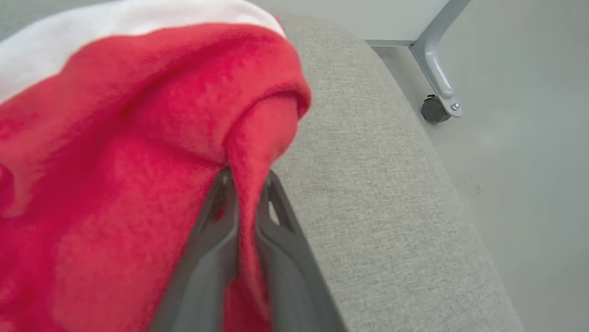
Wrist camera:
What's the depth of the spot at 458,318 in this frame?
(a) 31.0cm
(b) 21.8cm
(b) 21.8cm
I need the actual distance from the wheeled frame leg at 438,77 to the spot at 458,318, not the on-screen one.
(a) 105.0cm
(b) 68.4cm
(b) 68.4cm
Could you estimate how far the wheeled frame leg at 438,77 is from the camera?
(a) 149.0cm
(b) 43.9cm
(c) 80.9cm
(c) 80.9cm
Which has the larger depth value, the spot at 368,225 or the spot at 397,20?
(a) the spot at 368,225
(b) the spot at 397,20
(b) the spot at 397,20
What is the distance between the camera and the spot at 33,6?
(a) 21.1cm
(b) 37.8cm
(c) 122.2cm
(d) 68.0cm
(a) 21.1cm
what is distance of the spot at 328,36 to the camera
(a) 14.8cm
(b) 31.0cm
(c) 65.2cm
(b) 31.0cm
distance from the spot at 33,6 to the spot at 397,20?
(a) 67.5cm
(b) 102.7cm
(a) 67.5cm
